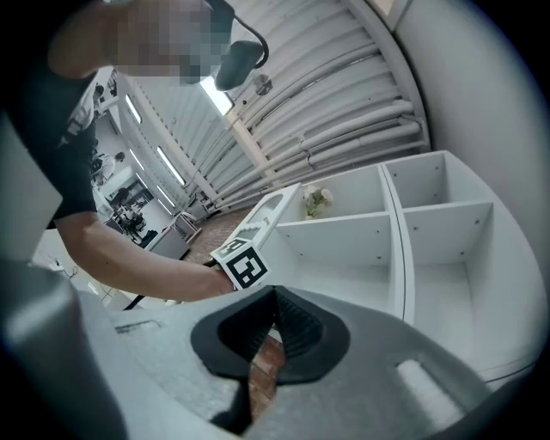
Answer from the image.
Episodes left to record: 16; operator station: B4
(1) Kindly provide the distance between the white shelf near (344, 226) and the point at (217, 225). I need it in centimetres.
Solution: about 267.7 centimetres
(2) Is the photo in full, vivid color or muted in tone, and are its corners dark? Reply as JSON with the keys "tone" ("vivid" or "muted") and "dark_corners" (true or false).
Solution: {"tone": "muted", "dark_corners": true}
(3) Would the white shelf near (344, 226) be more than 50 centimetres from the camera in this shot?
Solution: no
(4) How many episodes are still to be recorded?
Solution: 16 episodes
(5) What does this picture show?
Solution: A wide-angle view past a gripper shows a person in a dark short-sleeved top reaching toward a white cubby unit, with a black-and-white square marker near their hand and pale flowers on the unit.
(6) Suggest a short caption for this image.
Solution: Gripper's view of a white shelving unit
